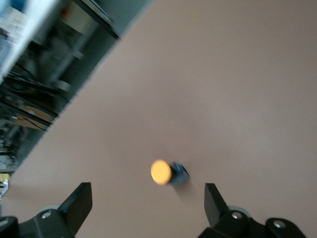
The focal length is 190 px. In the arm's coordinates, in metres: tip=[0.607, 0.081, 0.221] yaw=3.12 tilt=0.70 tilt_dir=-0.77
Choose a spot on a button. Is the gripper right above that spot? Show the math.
Button: at (168, 173)
Going straight down, the gripper lands at: (221, 193)
Error right in the picture ≈ -0.064 m
Error up in the picture ≈ 0.032 m
Picture right, in the arm's axes = (cos(yaw), sin(yaw)) = (cos(3.12), sin(3.12)) = (-1.000, 0.022)
Picture up, in the arm's axes = (-sin(yaw), cos(yaw)) = (-0.022, -1.000)
Move = error right · picture right + error up · picture up = -0.064 · (-1.000, 0.022) + 0.032 · (-0.022, -1.000) = (0.063, -0.033) m
Target = tip + move = (0.607, 0.081) + (0.063, -0.033) = (0.670, 0.048) m
Distance to move = √(0.063² + (-0.033)²) = 0.071 m
Lined up (within 0.02 m)? 0.071 ≥ 0.02, so no
